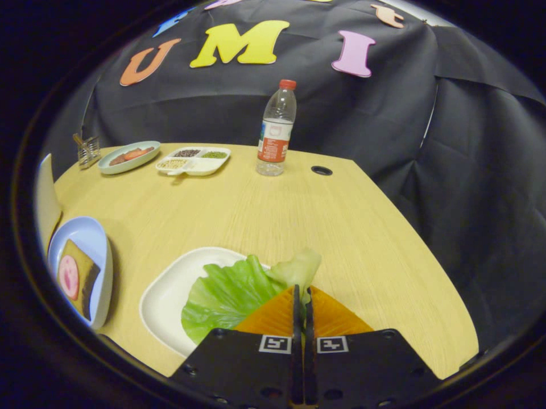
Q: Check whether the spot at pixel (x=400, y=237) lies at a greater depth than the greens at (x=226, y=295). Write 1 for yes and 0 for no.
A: 1
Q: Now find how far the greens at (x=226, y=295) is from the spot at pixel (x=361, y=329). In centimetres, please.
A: 11.7
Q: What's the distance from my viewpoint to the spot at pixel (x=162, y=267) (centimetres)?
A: 17.3
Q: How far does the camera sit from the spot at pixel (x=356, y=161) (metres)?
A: 0.695
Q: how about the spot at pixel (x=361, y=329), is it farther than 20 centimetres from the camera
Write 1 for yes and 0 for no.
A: 0
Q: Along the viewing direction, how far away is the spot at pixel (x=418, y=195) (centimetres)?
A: 62.0
